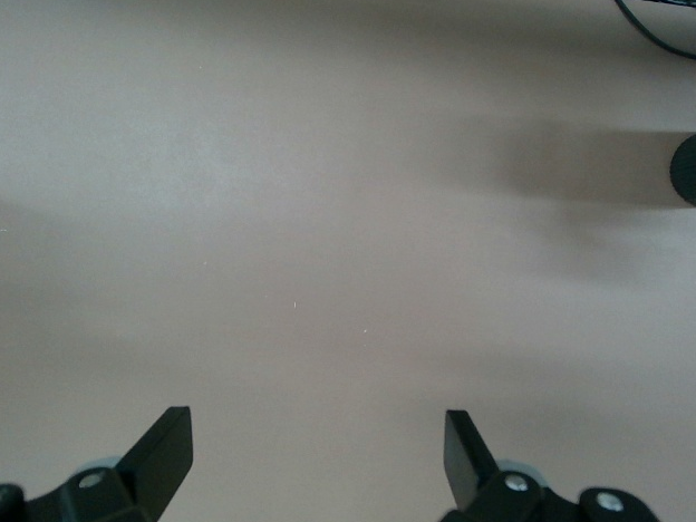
Pixel (153, 419) has a depth from the camera of 578 mm.
Measured from the camera, pixel (210, 399) is 574 mm away.
The distance from the camera to pixel (328, 216) comes out to 555 mm.
The distance separating pixel (287, 513) and pixel (321, 23) is roughly 644 mm.
The distance from the camera to pixel (17, 171) comes out to 564 mm.
